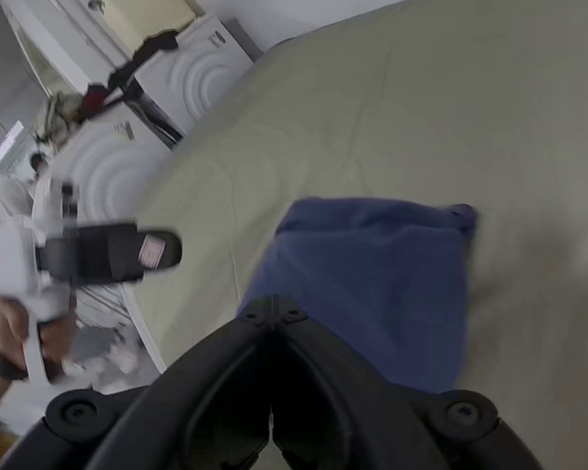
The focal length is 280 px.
What distance is pixel x=482, y=349 from the camera at in cm? -> ~16.5 centimeters
Which is the closer of the two, pixel x=389, y=118 or pixel x=458, y=308? -> pixel x=458, y=308
Is the camera closer to pixel x=288, y=56 than to pixel x=431, y=48? -> no
Which one is closer to the lens, pixel x=40, y=321 or pixel x=281, y=37, in this image? -> pixel x=40, y=321
